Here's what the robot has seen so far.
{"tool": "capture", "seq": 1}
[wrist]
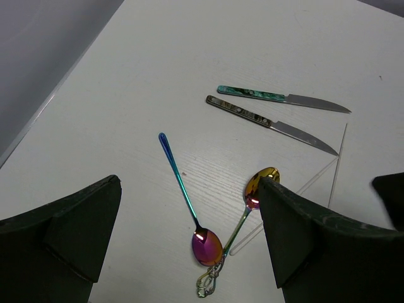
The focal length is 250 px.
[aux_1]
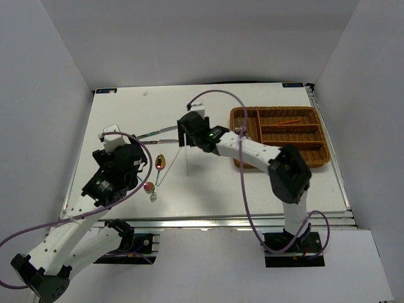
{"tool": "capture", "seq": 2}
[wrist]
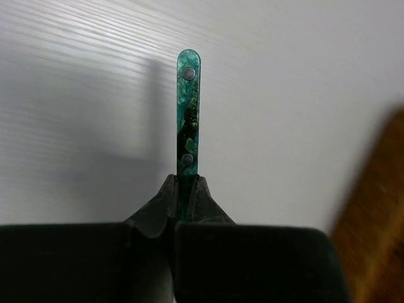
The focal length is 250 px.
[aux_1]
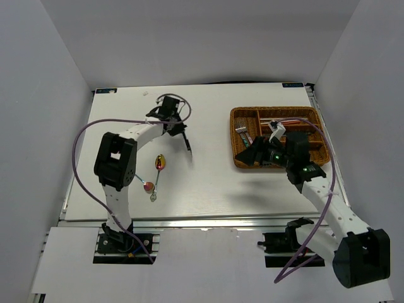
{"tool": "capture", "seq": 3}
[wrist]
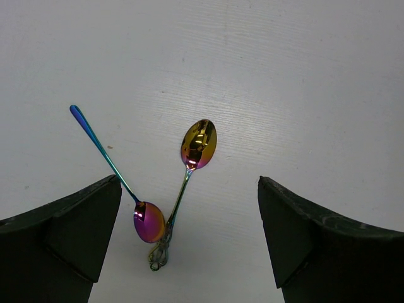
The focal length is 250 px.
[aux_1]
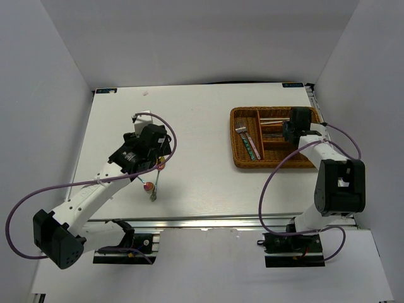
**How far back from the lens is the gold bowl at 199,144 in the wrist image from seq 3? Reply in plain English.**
That's 30.3 cm.

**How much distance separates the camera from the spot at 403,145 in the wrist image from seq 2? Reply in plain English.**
The spot at 403,145 in the wrist image from seq 2 sits about 24.0 cm away.

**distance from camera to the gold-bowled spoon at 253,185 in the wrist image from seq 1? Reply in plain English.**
Approximately 35.9 cm.

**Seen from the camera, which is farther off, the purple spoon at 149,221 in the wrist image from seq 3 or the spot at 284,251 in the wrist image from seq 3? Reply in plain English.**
Farther: the purple spoon at 149,221 in the wrist image from seq 3

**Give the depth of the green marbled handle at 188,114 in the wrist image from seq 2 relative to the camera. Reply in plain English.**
I'd estimate 12.3 cm.

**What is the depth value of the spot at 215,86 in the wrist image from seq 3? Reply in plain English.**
Its depth is about 33.3 cm.

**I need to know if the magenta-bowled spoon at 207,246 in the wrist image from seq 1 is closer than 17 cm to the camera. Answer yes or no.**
No.

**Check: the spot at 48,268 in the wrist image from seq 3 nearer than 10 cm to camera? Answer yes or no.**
Yes.

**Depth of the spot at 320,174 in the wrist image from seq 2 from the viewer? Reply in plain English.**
About 26.2 cm from the camera.

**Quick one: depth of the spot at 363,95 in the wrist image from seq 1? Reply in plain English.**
It's about 44.0 cm away.

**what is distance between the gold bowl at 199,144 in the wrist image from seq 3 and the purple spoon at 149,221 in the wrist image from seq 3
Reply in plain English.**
The distance is about 11.2 cm.

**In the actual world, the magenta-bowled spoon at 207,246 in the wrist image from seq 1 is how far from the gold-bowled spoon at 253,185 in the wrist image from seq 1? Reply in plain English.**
Just about 10.7 cm.

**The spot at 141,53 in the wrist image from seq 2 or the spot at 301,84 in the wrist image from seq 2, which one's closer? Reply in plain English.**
The spot at 141,53 in the wrist image from seq 2 is nearer.

